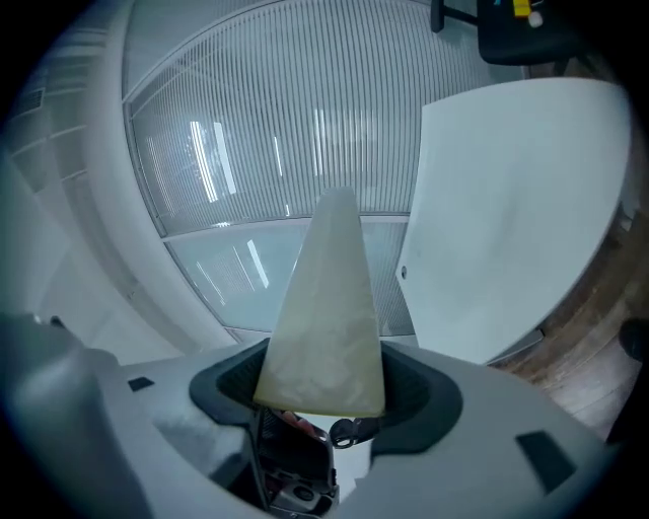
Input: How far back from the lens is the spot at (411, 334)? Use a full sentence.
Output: The spot at (411, 334) sits 120.6cm from the camera.
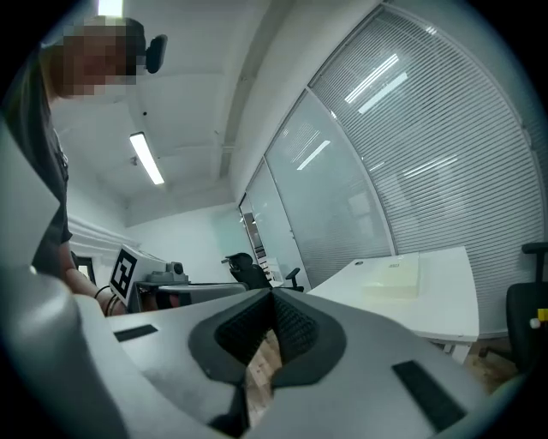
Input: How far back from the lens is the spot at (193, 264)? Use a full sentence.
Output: The spot at (193, 264) sits 266.7cm from the camera.
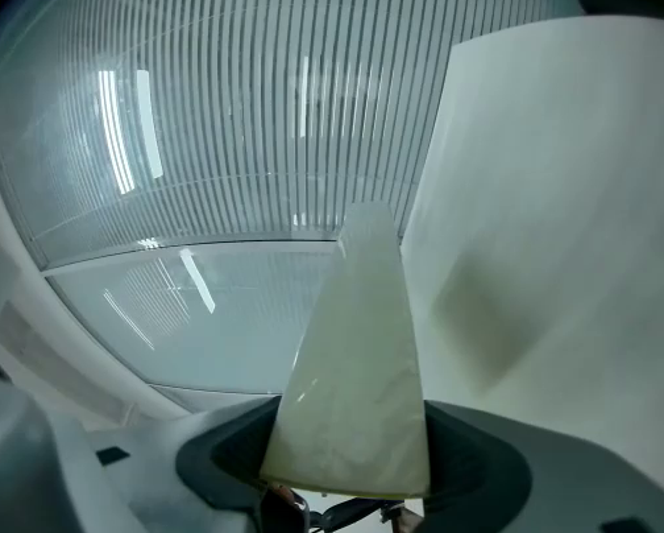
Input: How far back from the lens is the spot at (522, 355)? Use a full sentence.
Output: The spot at (522, 355) sits 13.4cm from the camera.
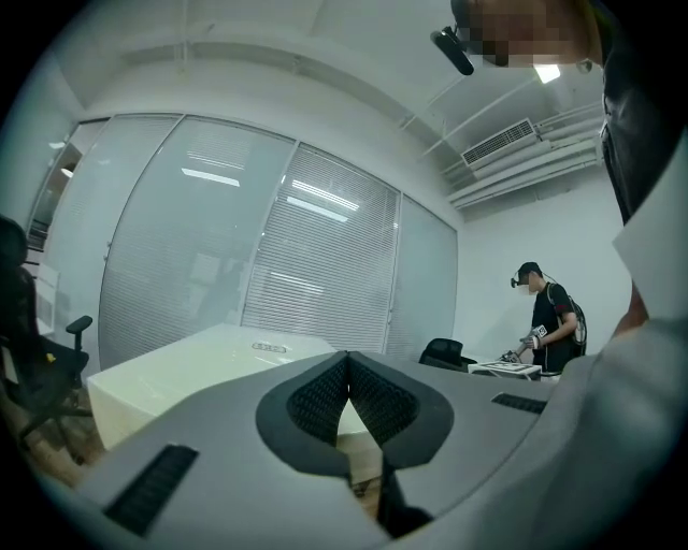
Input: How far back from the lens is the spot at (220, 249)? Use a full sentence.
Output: The spot at (220, 249) sits 80.5cm from the camera.
